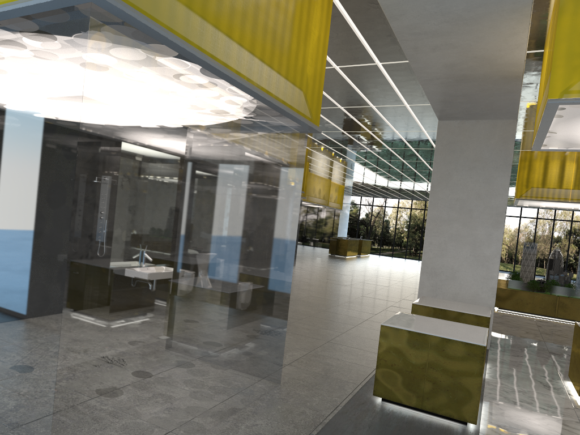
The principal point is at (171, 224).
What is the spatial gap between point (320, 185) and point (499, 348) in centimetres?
2346

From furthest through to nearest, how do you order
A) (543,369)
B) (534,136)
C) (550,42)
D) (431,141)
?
(431,141)
(543,369)
(534,136)
(550,42)

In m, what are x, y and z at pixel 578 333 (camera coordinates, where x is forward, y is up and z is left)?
(8.80, -1.97, -7.37)

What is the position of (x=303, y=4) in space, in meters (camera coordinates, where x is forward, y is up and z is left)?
(6.30, 2.87, -1.72)

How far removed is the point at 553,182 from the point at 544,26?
12189 mm

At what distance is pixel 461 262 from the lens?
38.2ft

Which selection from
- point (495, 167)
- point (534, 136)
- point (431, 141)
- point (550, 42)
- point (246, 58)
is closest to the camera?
point (246, 58)

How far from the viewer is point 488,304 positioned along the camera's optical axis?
11314mm

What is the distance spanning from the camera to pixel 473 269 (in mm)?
11497

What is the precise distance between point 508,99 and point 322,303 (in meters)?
7.87

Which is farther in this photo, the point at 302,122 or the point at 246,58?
the point at 302,122

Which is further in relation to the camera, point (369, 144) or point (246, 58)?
point (369, 144)

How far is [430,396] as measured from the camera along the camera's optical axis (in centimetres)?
660

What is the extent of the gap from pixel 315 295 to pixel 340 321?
410 cm

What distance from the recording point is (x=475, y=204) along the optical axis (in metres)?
11.5

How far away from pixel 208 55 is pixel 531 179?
17843 mm

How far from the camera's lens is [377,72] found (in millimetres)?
10467

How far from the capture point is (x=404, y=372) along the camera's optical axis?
6783mm

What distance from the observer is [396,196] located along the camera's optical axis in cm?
4611

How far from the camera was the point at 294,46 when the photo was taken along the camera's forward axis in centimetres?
618

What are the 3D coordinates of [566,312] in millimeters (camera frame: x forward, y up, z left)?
(16878, -3055, -13751)

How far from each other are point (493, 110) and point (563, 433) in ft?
22.6

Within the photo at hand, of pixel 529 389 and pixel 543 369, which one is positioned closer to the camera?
pixel 529 389
